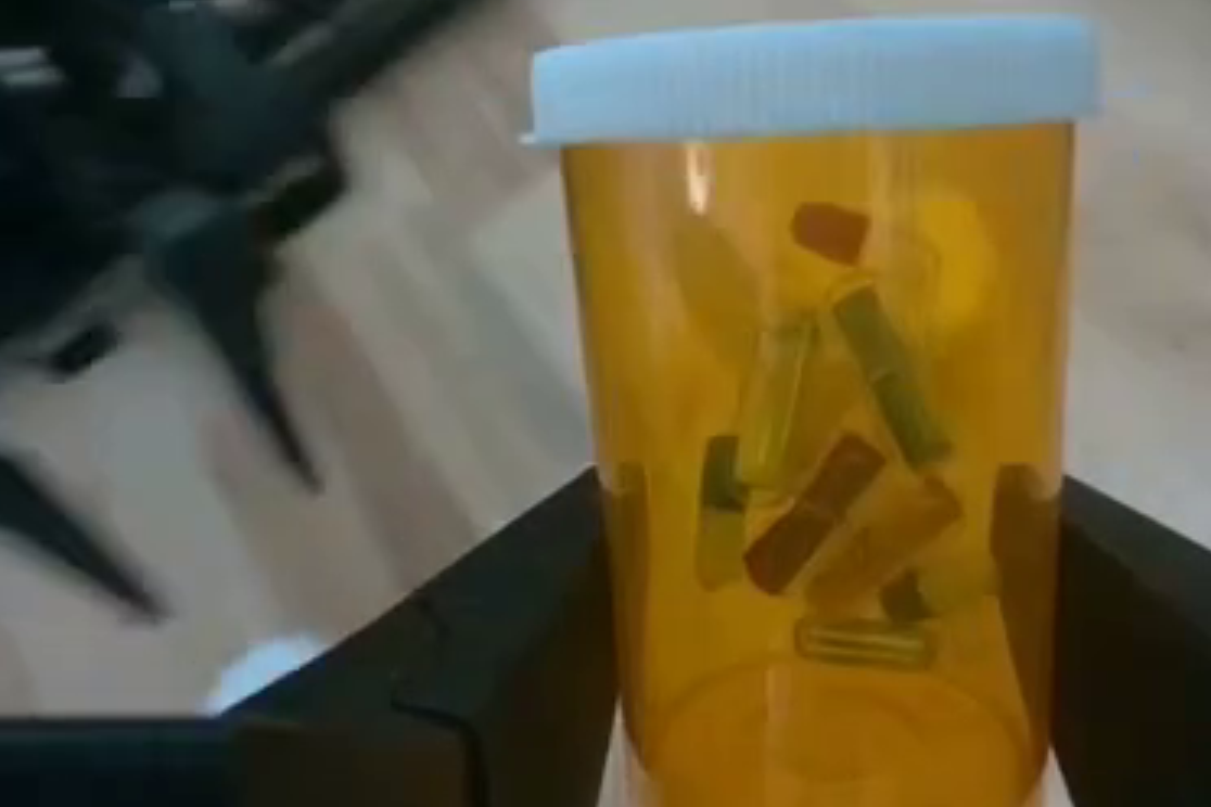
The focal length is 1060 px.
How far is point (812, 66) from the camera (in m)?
0.072
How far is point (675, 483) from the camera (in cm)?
8.2
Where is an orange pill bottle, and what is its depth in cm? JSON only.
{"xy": [815, 450], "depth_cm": 7.8}
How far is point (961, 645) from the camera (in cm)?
8.2
